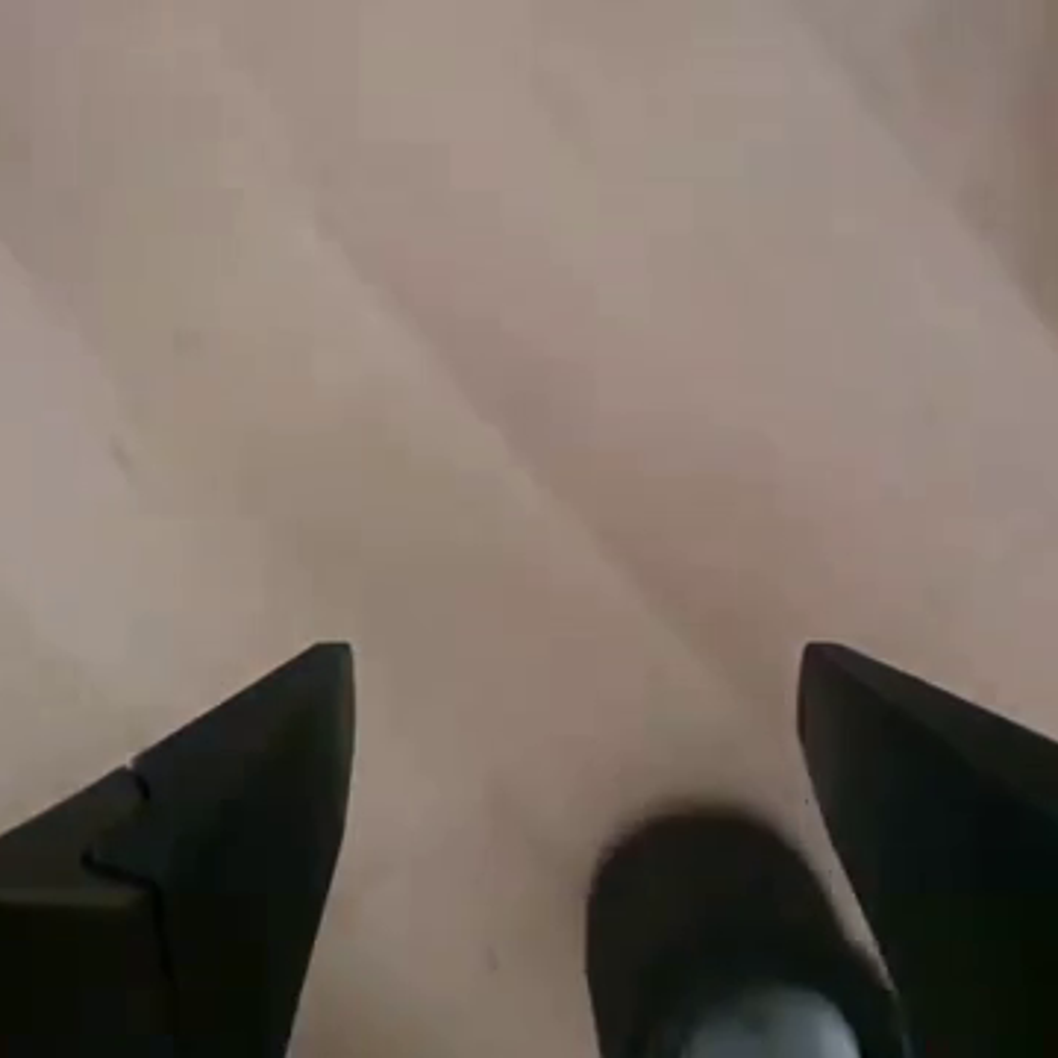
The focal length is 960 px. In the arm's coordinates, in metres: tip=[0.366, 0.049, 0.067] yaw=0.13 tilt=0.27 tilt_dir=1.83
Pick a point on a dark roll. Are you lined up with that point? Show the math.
Dark roll: pixel (724, 927)
Spot straight below the gripper: (568, 591)
Error right in the picture: about 0.025 m
Error up in the picture: about -0.049 m
Picture right, in the arm's axes = (cos(yaw), sin(yaw)) = (cos(0.13), sin(0.13)) = (0.992, 0.130)
Picture up, in the arm's axes = (-sin(yaw), cos(yaw)) = (-0.130, 0.992)
Move = error right * picture right + error up * picture up = 0.025 * (0.992, 0.130) + (-0.049) * (-0.130, 0.992) = (0.031, -0.045) m
Goal = tip + move = (0.366, 0.049) + (0.031, -0.045) = (0.397, 0.004) m
Length of the move = sqrt(0.031^2 + (-0.045)^2) = 0.055 m
Lined up (within 0.02 m)? 0.055 >= 0.02, so no
